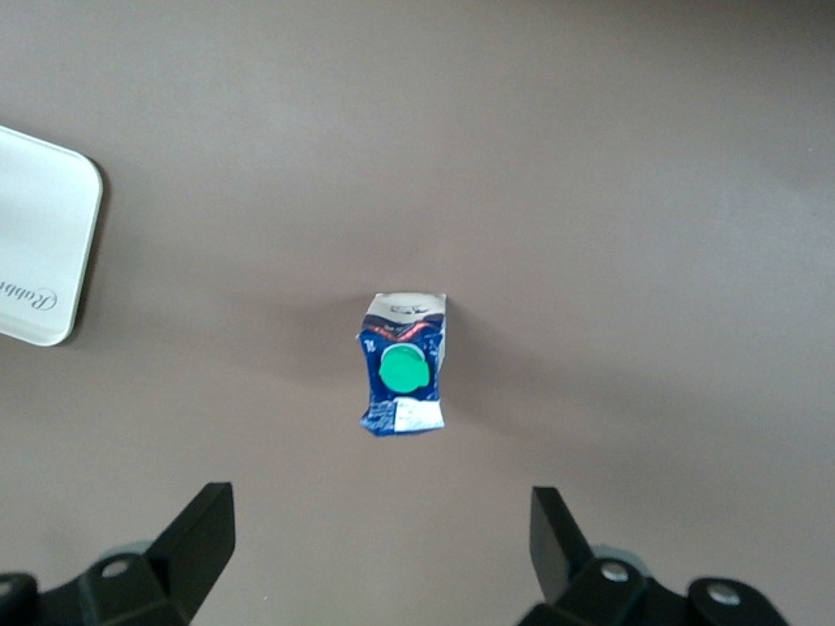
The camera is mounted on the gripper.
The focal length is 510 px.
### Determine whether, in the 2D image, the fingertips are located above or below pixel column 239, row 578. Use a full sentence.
In the 2D image, the fingertips are above pixel column 239, row 578.

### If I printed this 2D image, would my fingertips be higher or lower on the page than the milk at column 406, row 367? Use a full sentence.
In the 2D image, the fingertips appear lower than the milk at column 406, row 367.

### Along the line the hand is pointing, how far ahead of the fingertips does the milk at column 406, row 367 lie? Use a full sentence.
The forward distance from the fingertips along the approach axis to the milk at column 406, row 367 is 18.8cm.

